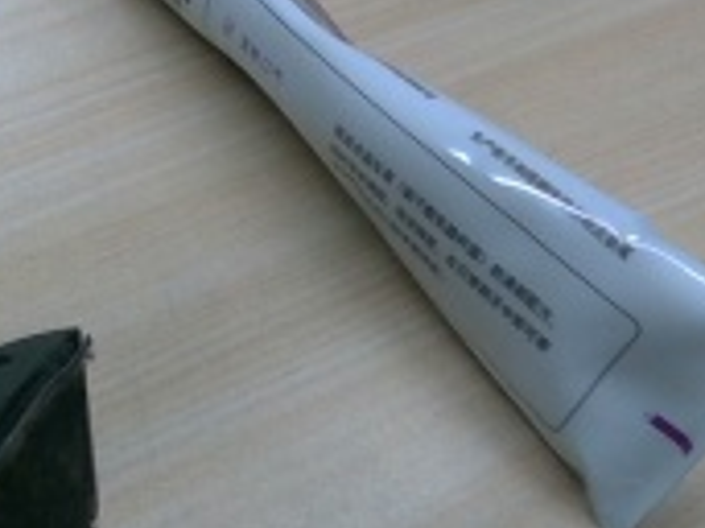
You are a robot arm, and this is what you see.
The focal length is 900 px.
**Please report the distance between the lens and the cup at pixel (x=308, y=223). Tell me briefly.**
I can't see the cup here.

**Where in the image can you see the toothpaste tube?**
(x=385, y=171)

**What's the camera depth reading for the spot at (x=426, y=410)? Tell me briefly.**
Roughly 157 mm.

**Work out how far the spot at (x=698, y=290) is from the spot at (x=624, y=212). Tell me briefly.**
Somewhere around 18 mm.

